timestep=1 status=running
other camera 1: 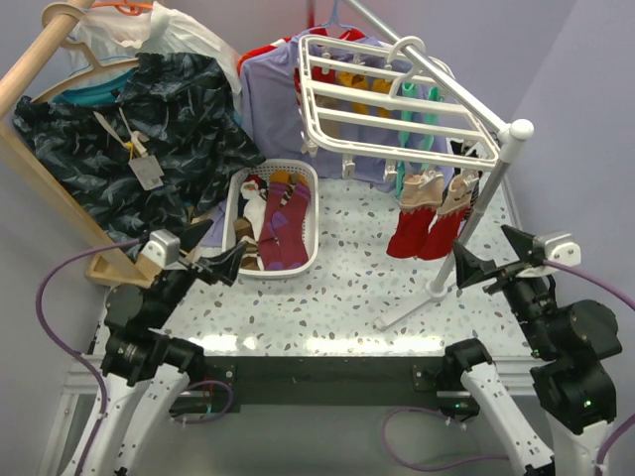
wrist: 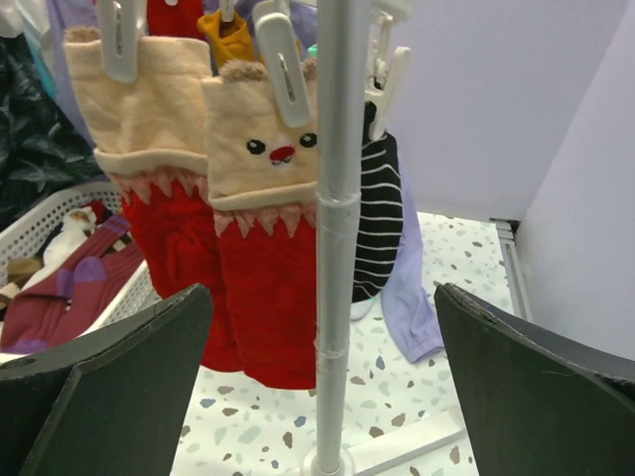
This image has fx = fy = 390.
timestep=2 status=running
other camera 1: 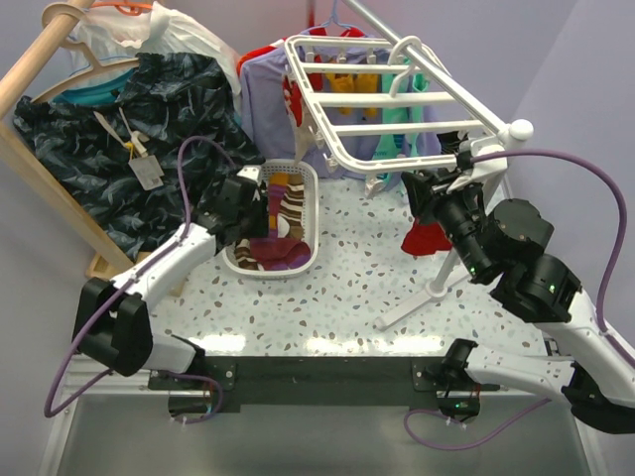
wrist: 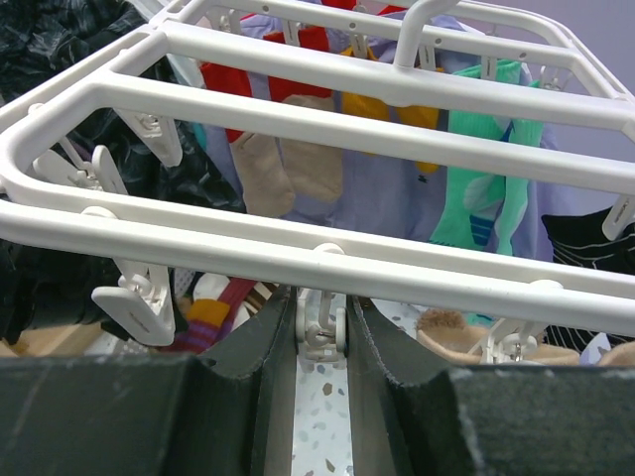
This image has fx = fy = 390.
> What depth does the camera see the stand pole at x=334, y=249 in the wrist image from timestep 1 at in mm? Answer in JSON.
{"result_mm": 205}
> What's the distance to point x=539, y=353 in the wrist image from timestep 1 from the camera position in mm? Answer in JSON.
{"result_mm": 81}
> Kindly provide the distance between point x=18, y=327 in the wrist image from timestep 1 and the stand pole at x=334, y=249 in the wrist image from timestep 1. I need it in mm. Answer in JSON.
{"result_mm": 522}
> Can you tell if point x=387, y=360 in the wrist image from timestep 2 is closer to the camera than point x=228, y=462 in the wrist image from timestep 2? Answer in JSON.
{"result": false}
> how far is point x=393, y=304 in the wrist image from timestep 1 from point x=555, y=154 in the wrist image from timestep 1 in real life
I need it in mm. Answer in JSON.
{"result_mm": 429}
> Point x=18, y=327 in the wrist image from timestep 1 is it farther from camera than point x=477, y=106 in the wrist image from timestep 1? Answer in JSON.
{"result": false}
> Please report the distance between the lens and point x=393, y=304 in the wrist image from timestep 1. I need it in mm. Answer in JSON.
{"result_mm": 615}
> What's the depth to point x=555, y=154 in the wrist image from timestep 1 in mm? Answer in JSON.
{"result_mm": 721}
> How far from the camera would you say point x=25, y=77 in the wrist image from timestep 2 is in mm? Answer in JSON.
{"result_mm": 489}
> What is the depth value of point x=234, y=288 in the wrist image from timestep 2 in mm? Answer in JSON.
{"result_mm": 644}
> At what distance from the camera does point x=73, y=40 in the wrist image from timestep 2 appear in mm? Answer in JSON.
{"result_mm": 432}
